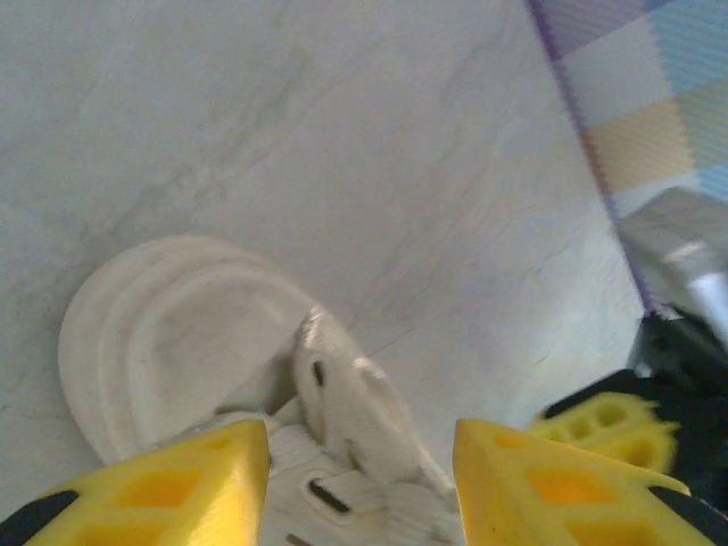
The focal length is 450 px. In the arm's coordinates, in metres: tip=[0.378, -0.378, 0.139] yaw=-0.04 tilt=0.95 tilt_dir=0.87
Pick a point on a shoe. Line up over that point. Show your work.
Shoe: at (188, 338)
Where the gripper would land: (173, 417)
Gap right in the picture ≈ -0.016 m, after correcting for the viewing angle (in raw pixels, the point is right of the landing spot)
Gap up in the picture ≈ 0.025 m
Picture right, in the arm's axes = (cos(yaw), sin(yaw)) = (cos(-0.04), sin(-0.04)) = (0.999, -0.040)
Picture up, in the arm's axes = (-sin(yaw), cos(yaw)) = (0.040, 0.999)
Move = gap right * picture right + gap up * picture up = -0.016 * (0.999, -0.040) + 0.025 * (0.040, 0.999) = (-0.015, 0.026) m
New position = tip + move = (0.378, -0.378) + (-0.015, 0.026) = (0.363, -0.352) m
Distance to move = sqrt((-0.015)^2 + 0.026^2) = 0.030 m
Lined up to begin with (within 0.02 m)? 0.030 >= 0.02, so no
